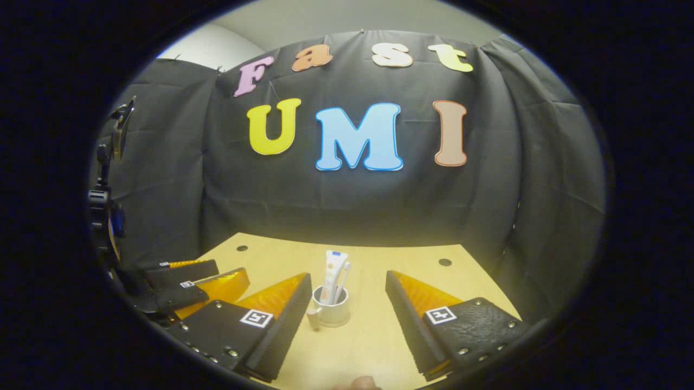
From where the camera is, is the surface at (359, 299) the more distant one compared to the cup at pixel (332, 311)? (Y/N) Y
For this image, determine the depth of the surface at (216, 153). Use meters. I'd say 0.838 m.
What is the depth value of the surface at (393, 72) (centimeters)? Roughly 56.7 cm from the viewpoint.
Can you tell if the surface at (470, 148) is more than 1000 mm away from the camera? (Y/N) N
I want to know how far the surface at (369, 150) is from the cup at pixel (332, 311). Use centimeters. They're about 61.5 cm apart.
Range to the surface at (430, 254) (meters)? 0.613 m, roughly.
